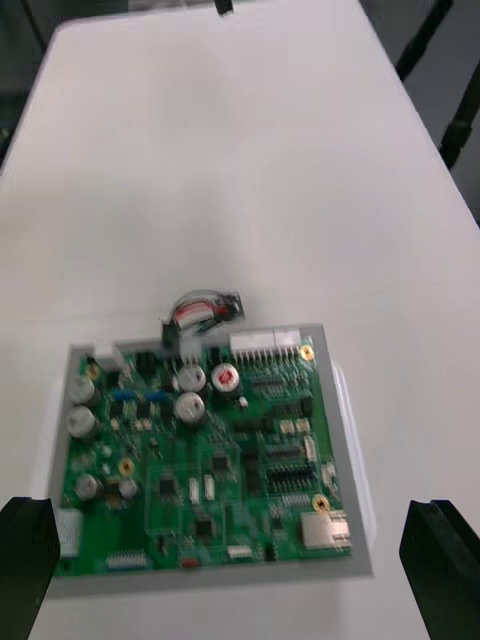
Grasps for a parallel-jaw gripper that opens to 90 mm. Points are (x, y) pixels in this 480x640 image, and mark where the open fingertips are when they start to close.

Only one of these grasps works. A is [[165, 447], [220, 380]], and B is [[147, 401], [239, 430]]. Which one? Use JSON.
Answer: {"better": "B", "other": "blocked"}

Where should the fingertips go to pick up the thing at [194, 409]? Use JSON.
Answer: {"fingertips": [[170, 418], [216, 406]]}

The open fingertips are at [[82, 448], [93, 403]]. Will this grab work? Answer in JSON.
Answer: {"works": false, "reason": "blocked"}

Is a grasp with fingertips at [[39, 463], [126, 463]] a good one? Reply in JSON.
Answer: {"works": false, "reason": "misses"}

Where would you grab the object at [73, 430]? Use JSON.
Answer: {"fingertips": [[45, 429], [129, 424]]}

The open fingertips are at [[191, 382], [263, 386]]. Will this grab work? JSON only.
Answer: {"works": false, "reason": "blocked"}

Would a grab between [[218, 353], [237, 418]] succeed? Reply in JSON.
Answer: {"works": true}

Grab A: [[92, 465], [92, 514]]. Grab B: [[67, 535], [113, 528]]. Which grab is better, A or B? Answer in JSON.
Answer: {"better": "A", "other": "misses"}

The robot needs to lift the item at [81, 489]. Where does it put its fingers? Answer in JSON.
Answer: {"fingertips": [[78, 520], [101, 460]]}

